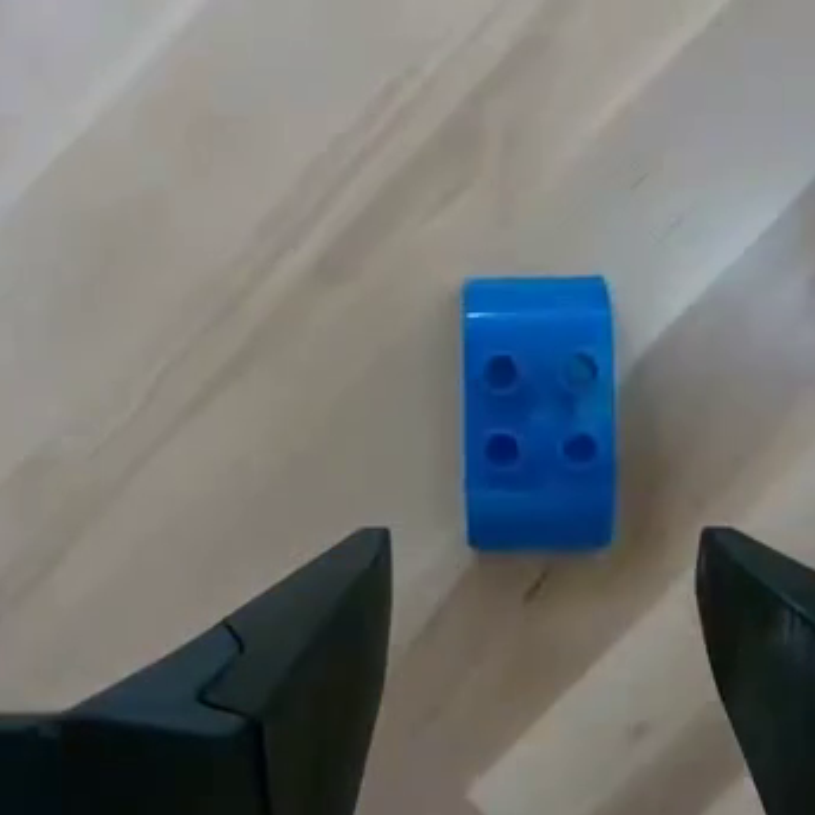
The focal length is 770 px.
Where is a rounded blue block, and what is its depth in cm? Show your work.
Pixel: (536, 415)
Edge pixels: (538, 278), (538, 550)
Span in the image = 550 − 278 = 272 px
True span ≈ 6.1 cm
Depth = focal length × true span ÷ span in the image = 770 × 6.1 ÷ 272 = 17.3 cm
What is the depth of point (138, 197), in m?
0.185
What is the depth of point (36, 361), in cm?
18.6
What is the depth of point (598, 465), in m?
0.164
